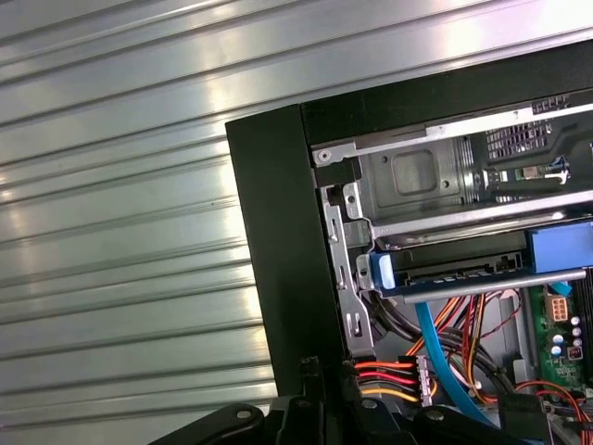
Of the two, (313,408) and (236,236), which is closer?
(313,408)

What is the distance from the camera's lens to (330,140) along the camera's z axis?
0.163m

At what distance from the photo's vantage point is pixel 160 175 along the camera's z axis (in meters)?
0.360

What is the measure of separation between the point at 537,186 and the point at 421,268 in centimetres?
11.4

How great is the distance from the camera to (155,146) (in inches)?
14.09

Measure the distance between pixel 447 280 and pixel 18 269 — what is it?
0.425 meters

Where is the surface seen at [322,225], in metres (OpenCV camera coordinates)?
(0.012, -0.001, 0.170)

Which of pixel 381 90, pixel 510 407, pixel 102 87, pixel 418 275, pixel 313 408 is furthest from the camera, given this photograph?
pixel 102 87

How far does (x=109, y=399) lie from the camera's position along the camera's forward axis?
38.7 cm

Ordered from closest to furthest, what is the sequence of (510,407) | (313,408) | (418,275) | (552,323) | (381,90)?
(313,408)
(510,407)
(381,90)
(418,275)
(552,323)

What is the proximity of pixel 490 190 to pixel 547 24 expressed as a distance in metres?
0.148

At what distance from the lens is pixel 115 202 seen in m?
0.368

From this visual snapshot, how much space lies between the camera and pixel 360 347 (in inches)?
6.88

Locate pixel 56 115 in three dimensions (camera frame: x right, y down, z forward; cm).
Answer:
(-24.3, -11.3, 36.8)

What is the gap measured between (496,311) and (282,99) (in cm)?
27.2

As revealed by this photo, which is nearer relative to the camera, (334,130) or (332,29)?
(334,130)

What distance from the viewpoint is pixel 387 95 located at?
157mm

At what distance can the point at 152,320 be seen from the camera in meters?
0.373

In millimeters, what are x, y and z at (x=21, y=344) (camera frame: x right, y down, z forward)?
(-298, 128, 394)

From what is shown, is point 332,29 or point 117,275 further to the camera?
point 117,275

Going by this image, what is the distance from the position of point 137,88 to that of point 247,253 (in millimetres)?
194

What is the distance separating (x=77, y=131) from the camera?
36.7 cm

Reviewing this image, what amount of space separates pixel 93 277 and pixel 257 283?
281 millimetres
